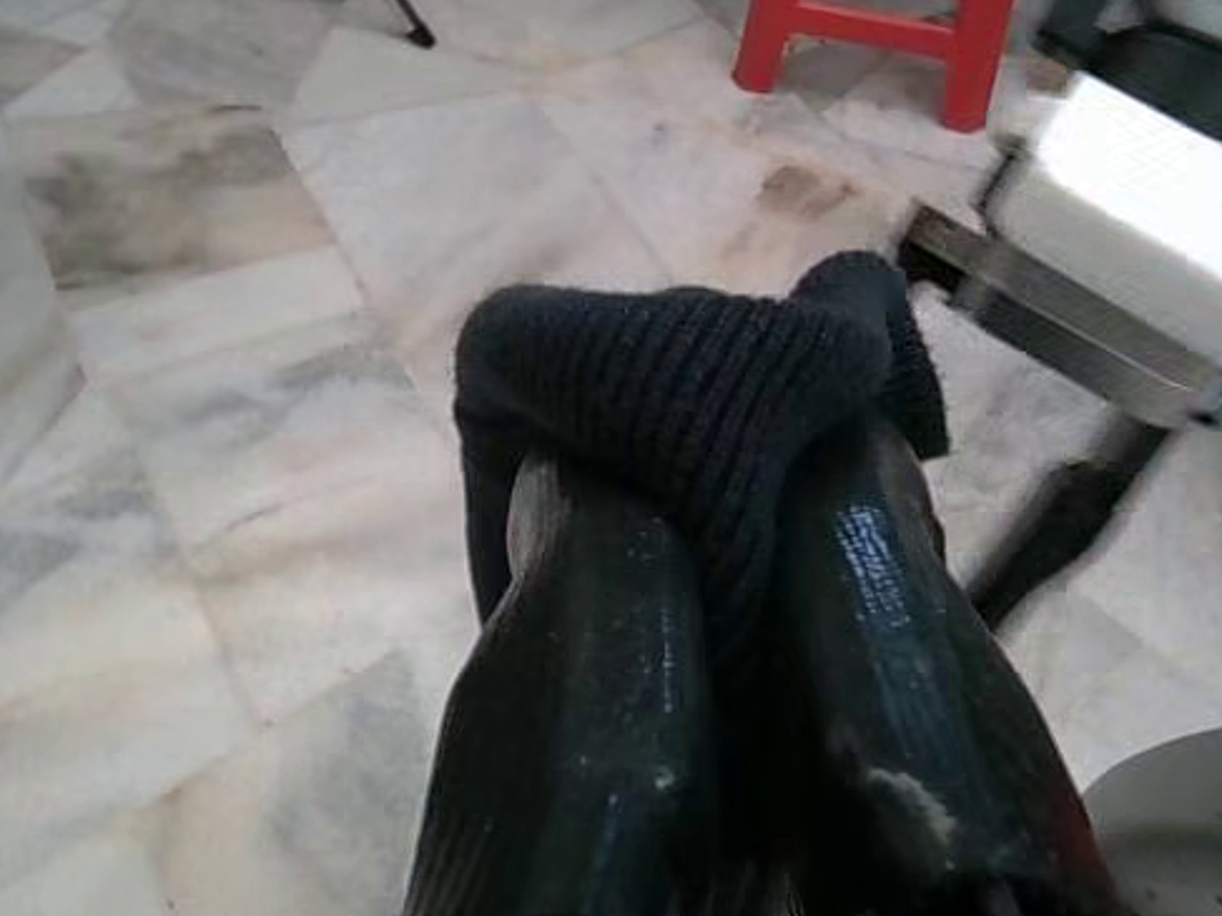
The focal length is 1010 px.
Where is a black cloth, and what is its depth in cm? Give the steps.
Location: (688, 390)
Endpoints: (687, 290), (726, 677)
Size in the image = sqrt((726 - 687)**2 + (677 - 290)**2) = 389 px
Real size ~ 2.7 cm
Distance = focal length * real size / size in the image = 1010 * 2.7 / 389 = 7.0 cm
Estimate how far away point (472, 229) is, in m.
1.187
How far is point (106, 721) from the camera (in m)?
0.868
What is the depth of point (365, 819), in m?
0.838
